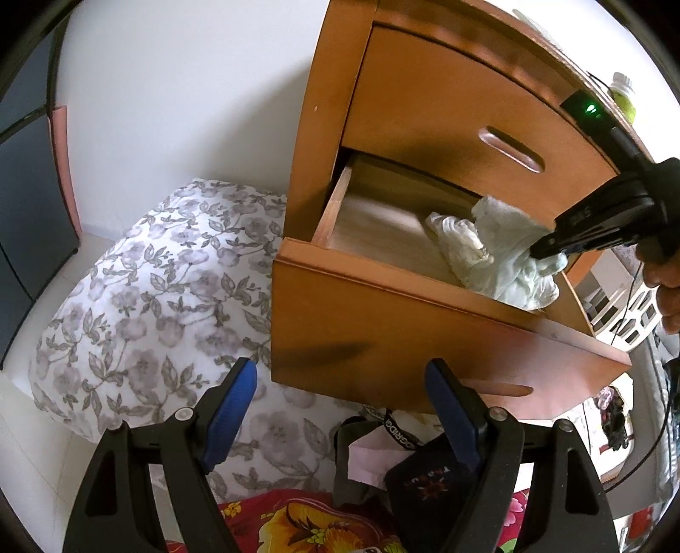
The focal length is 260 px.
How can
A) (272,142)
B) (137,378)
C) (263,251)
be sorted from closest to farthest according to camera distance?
(137,378), (263,251), (272,142)

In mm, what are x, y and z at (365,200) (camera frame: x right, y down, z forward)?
(41, -138, 379)

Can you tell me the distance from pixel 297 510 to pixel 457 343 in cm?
18.3

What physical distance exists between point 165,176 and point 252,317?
711 mm

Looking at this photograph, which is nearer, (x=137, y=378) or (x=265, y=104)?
(x=137, y=378)

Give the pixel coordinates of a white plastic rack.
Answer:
(629,311)

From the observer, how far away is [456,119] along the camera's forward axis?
0.680 feet

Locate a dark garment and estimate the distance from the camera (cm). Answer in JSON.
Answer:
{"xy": [429, 485], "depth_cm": 17.2}

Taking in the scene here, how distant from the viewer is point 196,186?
63.7 cm

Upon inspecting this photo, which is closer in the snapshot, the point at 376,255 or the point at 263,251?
the point at 376,255

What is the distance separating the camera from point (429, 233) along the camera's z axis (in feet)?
1.186

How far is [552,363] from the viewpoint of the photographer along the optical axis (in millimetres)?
148

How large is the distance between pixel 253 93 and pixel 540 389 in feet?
2.627

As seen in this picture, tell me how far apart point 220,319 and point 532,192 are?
18.85 inches

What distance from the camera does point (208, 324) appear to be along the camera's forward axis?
1.222 feet

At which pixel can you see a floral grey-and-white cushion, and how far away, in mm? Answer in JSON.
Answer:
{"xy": [149, 306], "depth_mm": 359}

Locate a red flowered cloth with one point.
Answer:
(306, 519)

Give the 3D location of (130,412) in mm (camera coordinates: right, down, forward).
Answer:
(-286, 165, 243)

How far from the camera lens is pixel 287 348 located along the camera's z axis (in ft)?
0.573

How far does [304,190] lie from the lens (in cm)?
29.0

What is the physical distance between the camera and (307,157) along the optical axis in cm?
26.0
